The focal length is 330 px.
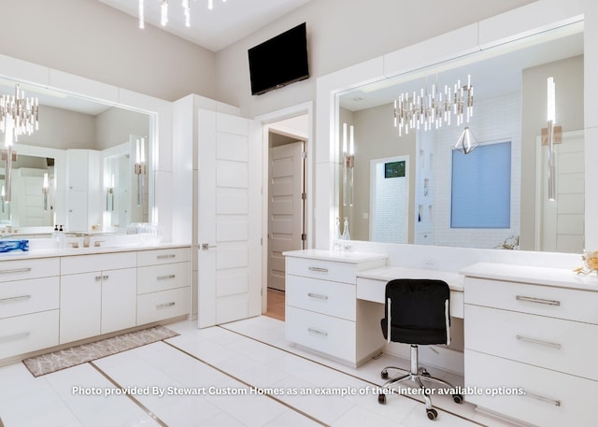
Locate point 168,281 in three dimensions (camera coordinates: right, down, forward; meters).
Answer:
(-1.43, 0.75, 3.62)

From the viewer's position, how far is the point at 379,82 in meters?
3.00

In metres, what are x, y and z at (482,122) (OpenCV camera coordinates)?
(1.36, -0.67, 2.45)

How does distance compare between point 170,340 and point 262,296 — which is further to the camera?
point 262,296

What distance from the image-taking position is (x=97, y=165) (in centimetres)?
348

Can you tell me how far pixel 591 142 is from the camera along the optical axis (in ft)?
6.66

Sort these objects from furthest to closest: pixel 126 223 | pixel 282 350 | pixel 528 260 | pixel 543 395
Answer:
pixel 126 223 → pixel 282 350 → pixel 528 260 → pixel 543 395

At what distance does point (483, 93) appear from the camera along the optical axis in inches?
96.1

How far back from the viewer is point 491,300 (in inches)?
76.4

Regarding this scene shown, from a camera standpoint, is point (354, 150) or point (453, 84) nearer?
point (453, 84)

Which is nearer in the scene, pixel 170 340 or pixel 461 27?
pixel 461 27

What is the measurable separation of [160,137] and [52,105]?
1.05m

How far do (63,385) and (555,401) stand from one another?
3078 millimetres

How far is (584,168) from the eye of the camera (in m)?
2.07

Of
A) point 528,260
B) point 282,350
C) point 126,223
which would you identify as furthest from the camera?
point 126,223

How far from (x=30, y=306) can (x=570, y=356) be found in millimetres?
3714

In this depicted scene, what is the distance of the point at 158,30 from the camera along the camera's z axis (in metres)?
3.95

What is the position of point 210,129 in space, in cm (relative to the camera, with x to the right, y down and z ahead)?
(-96, -92, 360)

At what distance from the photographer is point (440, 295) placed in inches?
79.9

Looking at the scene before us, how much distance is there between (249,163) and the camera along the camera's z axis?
3.93 metres

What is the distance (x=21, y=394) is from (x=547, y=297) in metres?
3.29

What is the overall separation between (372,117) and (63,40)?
310 centimetres

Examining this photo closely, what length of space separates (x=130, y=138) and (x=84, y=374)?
7.93 ft
